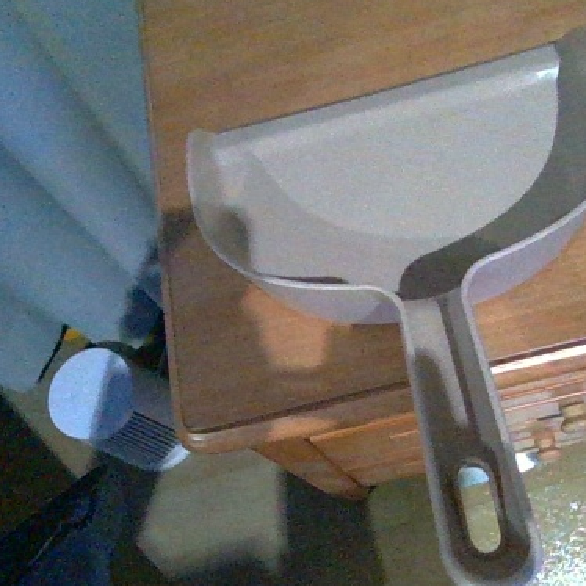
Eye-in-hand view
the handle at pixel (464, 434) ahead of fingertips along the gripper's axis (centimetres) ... 10.9
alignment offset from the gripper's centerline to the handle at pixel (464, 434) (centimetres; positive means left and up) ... (-4.7, -7.0)
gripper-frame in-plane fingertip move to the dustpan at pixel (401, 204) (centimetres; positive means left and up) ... (-4.0, -2.7)
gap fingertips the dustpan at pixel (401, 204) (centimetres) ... 26.6
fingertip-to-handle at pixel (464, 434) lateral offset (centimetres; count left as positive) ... -4.7
